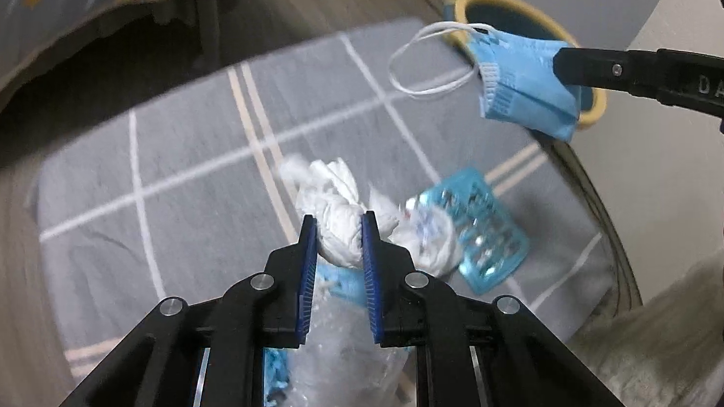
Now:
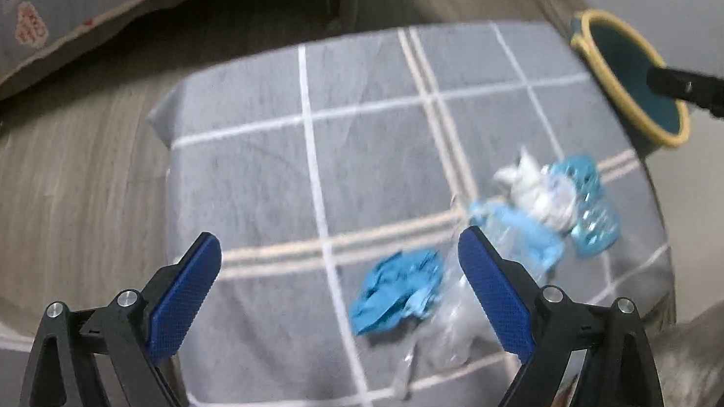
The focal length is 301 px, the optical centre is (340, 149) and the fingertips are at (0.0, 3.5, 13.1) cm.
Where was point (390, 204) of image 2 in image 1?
[227, 279]
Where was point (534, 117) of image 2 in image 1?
[395, 139]
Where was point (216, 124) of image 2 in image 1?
[67, 213]
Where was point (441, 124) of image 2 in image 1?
[276, 174]
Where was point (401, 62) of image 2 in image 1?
[230, 109]
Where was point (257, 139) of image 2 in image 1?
[99, 226]
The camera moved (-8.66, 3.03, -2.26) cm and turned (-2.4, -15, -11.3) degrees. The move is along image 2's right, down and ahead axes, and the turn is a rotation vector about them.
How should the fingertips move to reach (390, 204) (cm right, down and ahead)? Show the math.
Same point in image 1: (227, 279)
Lens distortion: too large to triangulate
Depth by eye ≈ 24.1 cm
Right of the camera = (x - centre x) × depth / focal length = (390 - 340) × 24.1 / 301 = 4.0 cm
Down from the camera = (y - centre y) × depth / focal length = (204 - 149) × 24.1 / 301 = 4.4 cm
From the fingertips = (right, down, depth) - fingertips = (4.0, 4.4, 24.1) - (0.0, 3.5, 13.1) = (4.0, 0.9, 11.0) cm
Between the fingers? no
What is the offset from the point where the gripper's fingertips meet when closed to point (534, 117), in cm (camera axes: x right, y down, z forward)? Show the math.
Same point in image 1: (395, 139)
Lens distortion: too large to triangulate
Depth by eye ≈ 27.3 cm
Right of the camera ≈ 20.8 cm
Down from the camera ≈ -3.5 cm
From the fingertips = (right, down, depth) - fingertips = (20.8, -3.5, 27.3) - (0.0, 3.5, 13.1) = (20.8, -7.0, 14.2) cm
Between the fingers? no
